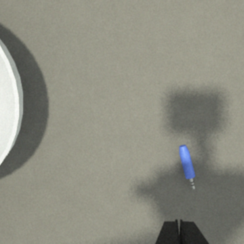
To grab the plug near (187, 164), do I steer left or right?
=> right
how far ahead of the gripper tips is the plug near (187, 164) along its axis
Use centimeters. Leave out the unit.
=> 19.7
